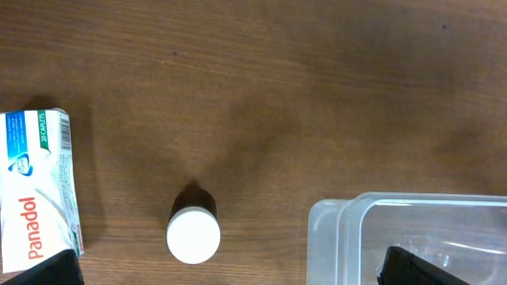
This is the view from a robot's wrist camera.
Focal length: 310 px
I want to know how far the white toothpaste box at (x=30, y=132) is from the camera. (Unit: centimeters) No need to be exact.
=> roughly 24 cm
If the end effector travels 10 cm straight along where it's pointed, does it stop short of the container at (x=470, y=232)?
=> yes
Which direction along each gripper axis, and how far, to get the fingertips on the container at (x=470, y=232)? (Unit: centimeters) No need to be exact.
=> 25 cm right, 14 cm down, 19 cm forward
